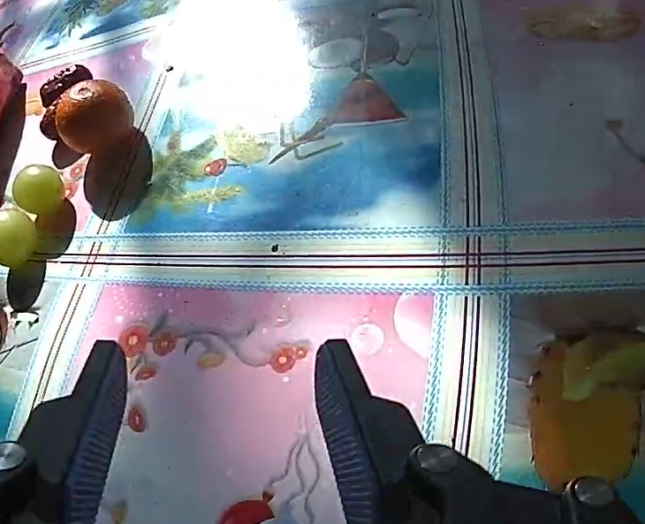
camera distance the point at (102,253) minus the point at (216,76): -3 centimeters
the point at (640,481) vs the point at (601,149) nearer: The point at (640,481)
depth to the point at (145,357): 18 centimeters
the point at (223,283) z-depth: 18 centimeters
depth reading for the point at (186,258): 19 centimeters
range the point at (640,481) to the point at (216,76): 23 centimeters
